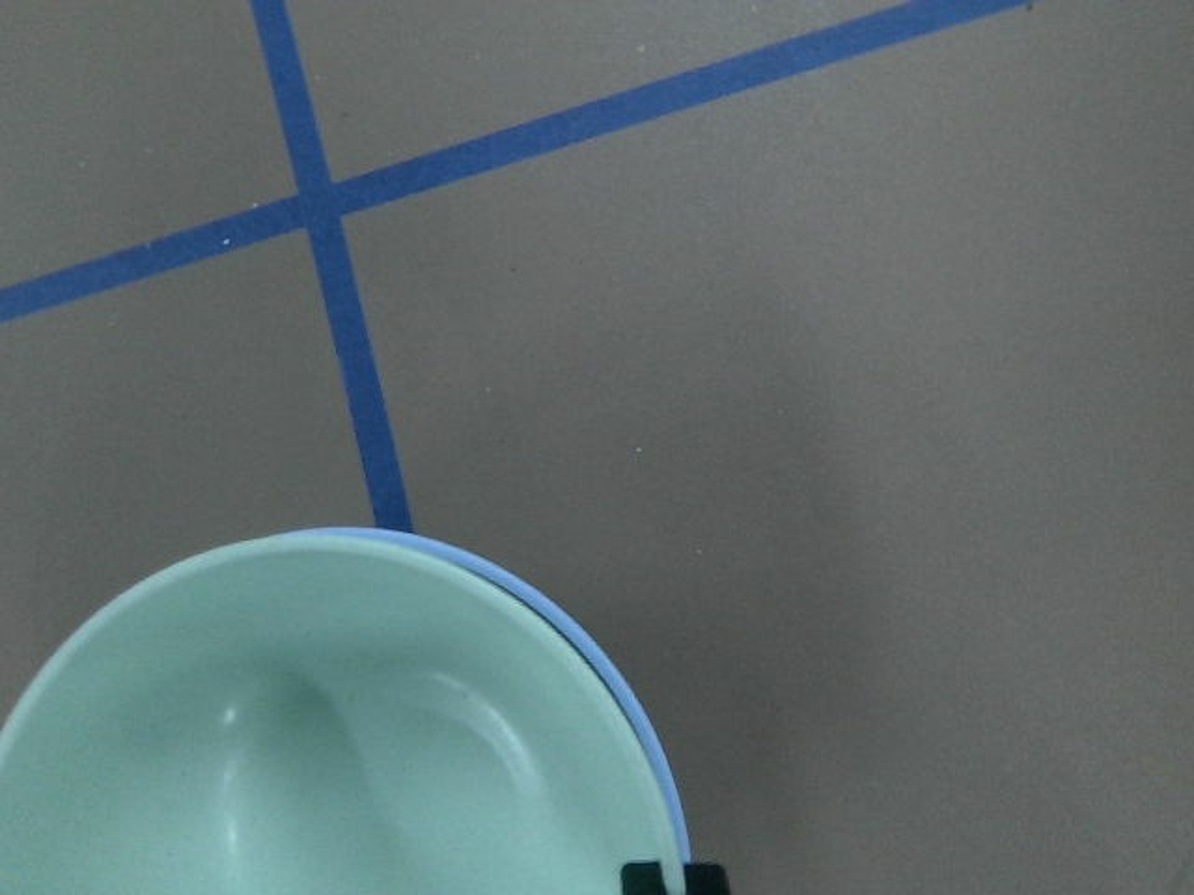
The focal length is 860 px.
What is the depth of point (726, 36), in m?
0.234
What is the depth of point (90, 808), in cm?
17.3
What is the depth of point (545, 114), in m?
0.237
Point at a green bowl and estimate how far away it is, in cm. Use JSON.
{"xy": [301, 713], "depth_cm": 19.5}
